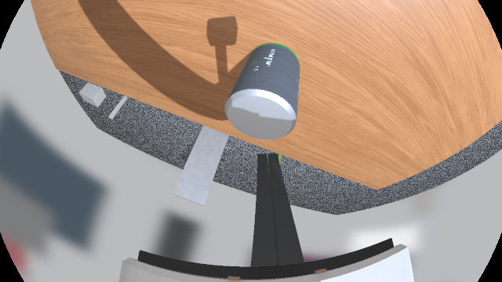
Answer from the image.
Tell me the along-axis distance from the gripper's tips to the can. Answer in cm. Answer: approx. 5.7 cm
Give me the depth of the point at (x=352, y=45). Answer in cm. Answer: approx. 15.9 cm
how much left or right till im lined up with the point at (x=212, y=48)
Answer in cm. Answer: left: 6.8 cm
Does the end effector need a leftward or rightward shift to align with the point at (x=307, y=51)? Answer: right
